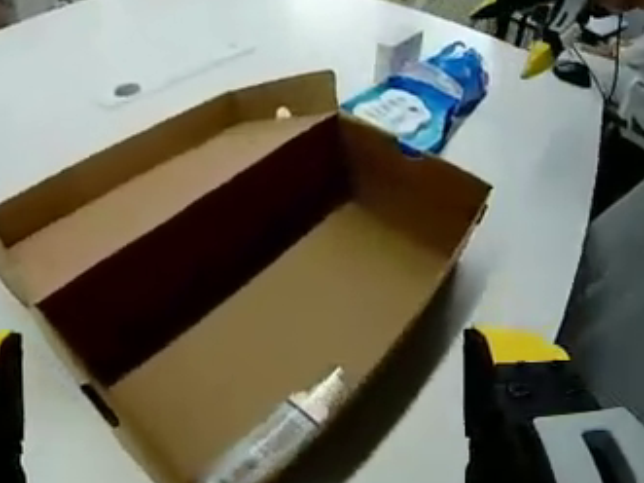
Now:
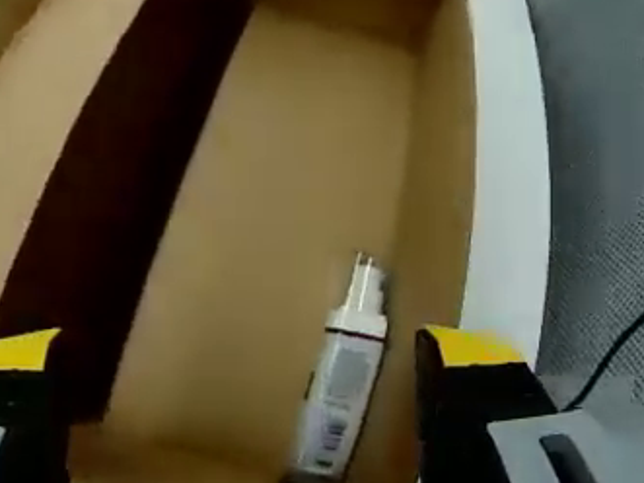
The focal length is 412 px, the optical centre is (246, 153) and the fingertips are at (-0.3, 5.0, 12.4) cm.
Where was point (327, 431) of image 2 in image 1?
[243, 464]
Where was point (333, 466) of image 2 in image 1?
out of view
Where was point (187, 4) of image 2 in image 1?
[294, 175]
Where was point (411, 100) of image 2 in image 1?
[429, 290]
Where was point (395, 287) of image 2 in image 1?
[350, 400]
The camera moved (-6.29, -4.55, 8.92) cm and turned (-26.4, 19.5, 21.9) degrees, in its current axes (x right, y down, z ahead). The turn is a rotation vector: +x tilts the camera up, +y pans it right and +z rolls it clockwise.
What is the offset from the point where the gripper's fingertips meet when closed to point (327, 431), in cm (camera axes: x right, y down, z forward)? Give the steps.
Match in image 1: (243, 464)
Lens distortion: noticeable, but triangulation still works here
Corrected for the turn = (243, 464) rotated by (26.4, -19.5, -21.9) degrees = (179, 243)
Disparity in y = 243 - 431 = -188 px
Pixels from centre = 243 - 153 = 90 px
Depth = (focal length × move down - pixels from centre × move ahead) / disparity = (412 × (-4.55) - 90 × 8.92) / (-188) = (-1874.6 - 802.8) / (-188) = -2677.4 / (-188) = 14.2 cm
Right of the camera ≈ 3.4 cm
Down from the camera ≈ 11.7 cm
Offset = (right, down, depth) - fingertips = (3.4, 11.7, 14.2) - (-0.3, 5.0, 12.4) = (3.7, 6.7, 1.8) cm
Would closing now pinch that exact spot? no
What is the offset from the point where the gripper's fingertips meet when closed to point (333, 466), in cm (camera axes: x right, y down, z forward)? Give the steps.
Match in image 1: out of view, so can't triangulate
Estimated depth ≈ 14.4 cm
Right of the camera ≈ 4.0 cm
Down from the camera ≈ 14.2 cm
Offset = (right, down, depth) - fingertips = (4.0, 14.2, 14.4) - (-0.3, 5.0, 12.4) = (4.3, 9.2, 2.0) cm
Would closing now pinch that exact spot? no
